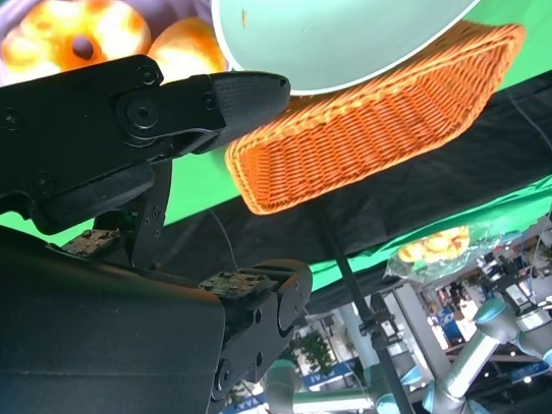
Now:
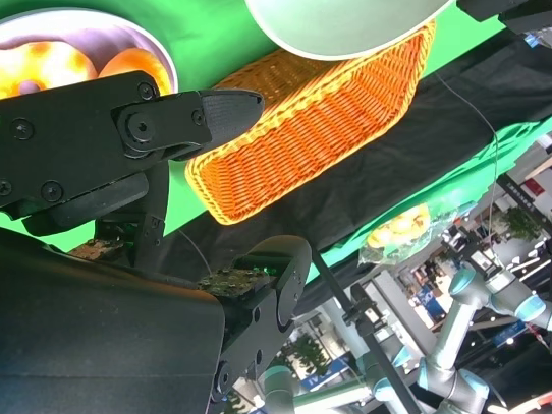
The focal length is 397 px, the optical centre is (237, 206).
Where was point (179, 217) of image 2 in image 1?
[211, 197]
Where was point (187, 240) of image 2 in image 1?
[216, 221]
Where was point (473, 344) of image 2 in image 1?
[486, 375]
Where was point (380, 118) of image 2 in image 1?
[439, 129]
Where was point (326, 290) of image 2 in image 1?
[345, 295]
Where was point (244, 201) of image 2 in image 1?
[280, 193]
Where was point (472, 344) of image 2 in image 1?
[485, 375]
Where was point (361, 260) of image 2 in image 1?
[387, 272]
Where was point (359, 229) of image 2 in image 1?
[391, 240]
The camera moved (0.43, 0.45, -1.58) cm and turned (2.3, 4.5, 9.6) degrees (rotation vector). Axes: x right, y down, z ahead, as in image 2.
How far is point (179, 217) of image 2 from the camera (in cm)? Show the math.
In image 1: (211, 197)
Lens distortion: small
Corrected for the turn = (211, 197) rotated by (-2.3, -4.5, -9.6) degrees = (180, 220)
Parallax in y = 220 − 217 = 3 px, too small to triangulate
Depth by eye ≈ 61.2 cm
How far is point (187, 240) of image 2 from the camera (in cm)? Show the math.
In image 1: (216, 221)
Lens distortion: small
Corrected for the turn = (216, 221) rotated by (-2.3, -4.5, -9.6) degrees = (189, 243)
Parallax in y = 243 − 240 = 3 px, too small to triangulate
Depth by eye ≈ 97.6 cm
